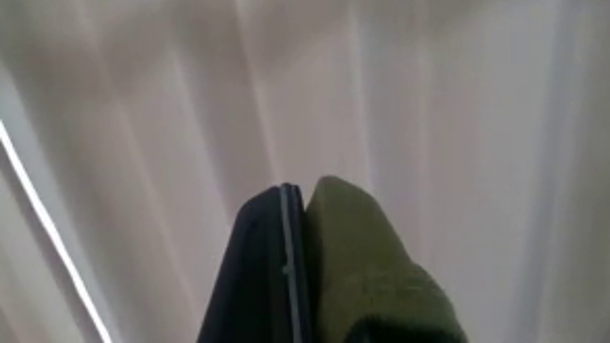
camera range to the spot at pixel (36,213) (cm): 72.6
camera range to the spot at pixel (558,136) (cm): 84.9
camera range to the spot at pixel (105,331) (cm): 85.4
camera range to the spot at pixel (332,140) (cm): 77.9
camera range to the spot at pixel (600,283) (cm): 103.8
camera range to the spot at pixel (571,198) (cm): 91.7
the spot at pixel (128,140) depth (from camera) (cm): 74.1
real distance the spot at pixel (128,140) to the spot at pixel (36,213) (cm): 12.9
